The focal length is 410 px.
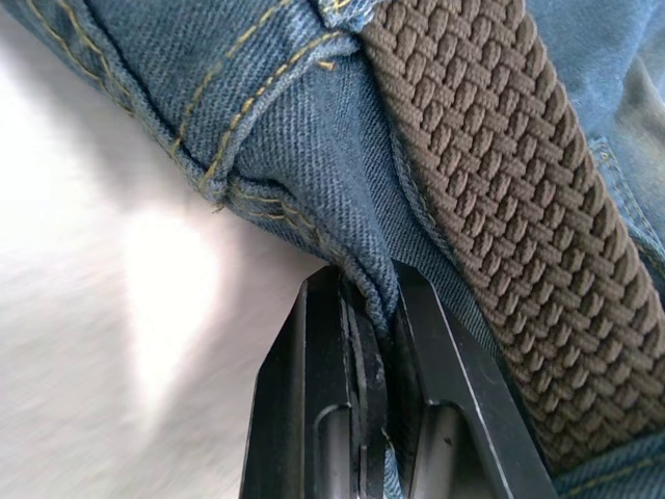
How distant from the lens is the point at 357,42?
80mm

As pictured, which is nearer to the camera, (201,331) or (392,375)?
(392,375)

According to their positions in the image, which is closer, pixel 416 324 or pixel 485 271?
pixel 416 324

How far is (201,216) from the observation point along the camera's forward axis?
0.088m

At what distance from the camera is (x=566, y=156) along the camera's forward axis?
0.273 feet

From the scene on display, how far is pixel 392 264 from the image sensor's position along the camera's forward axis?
71 mm

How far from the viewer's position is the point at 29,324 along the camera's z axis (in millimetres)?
75

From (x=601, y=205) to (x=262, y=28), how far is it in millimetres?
74

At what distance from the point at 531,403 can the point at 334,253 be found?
0.058 metres

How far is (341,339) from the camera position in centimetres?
6.3

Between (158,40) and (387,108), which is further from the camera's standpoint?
(387,108)

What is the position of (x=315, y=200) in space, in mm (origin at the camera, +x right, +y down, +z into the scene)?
(-2, -7, 68)

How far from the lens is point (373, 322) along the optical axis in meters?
0.069

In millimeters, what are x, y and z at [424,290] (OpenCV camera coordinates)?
(16, 8, 71)

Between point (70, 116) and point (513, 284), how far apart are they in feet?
0.320

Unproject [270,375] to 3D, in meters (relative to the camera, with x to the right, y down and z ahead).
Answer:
(-0.009, 0.020, 0.062)

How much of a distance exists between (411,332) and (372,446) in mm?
18

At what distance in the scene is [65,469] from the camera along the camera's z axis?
7.6cm

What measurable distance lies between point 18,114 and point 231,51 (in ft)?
0.144

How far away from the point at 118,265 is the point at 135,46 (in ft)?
0.137

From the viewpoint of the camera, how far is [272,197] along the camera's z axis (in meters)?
0.076
